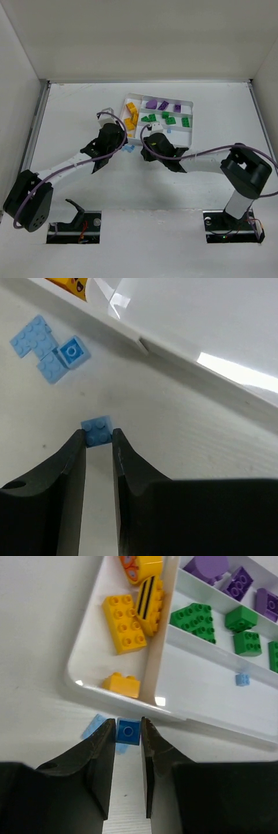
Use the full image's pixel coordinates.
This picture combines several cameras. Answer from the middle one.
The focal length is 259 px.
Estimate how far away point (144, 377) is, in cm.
17.0
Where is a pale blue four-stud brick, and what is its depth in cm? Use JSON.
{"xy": [97, 430], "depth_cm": 14.9}
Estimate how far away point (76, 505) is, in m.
0.093
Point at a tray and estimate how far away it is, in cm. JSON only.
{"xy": [192, 308], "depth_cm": 15.9}
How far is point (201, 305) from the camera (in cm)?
15.7
